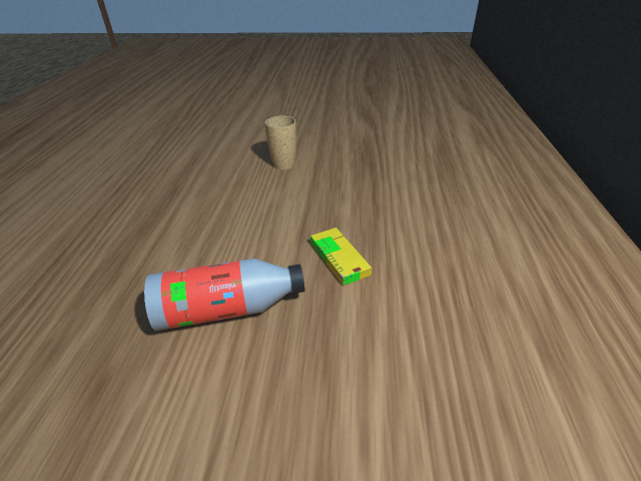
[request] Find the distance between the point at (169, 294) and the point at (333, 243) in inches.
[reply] 8 inches
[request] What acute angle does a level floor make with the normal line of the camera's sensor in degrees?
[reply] 39 degrees
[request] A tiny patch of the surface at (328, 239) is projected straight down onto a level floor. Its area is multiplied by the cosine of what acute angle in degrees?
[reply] 0 degrees
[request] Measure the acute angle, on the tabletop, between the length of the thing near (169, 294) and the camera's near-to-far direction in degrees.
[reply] 79 degrees
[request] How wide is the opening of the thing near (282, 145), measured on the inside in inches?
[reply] 2 inches
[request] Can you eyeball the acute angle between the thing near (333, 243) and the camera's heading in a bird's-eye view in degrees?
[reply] 25 degrees
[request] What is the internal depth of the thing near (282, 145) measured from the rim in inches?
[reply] 3 inches
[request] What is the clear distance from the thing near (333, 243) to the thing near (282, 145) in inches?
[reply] 8 inches
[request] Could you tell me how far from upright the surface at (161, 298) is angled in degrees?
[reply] 50 degrees
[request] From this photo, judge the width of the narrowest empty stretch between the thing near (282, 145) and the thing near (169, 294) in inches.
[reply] 10 inches
